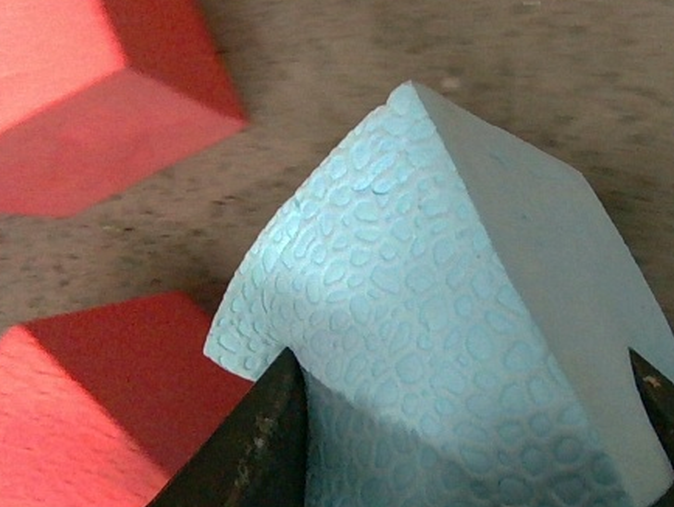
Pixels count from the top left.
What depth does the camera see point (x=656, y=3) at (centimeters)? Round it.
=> ~15 centimeters.
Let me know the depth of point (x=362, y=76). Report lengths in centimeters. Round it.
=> ~16 centimeters.
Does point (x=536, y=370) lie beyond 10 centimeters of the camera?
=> No.
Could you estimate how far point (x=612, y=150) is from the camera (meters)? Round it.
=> ~0.15 meters.
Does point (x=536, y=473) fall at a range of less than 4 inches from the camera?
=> Yes.
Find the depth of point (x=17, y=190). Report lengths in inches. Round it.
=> ~6 inches.
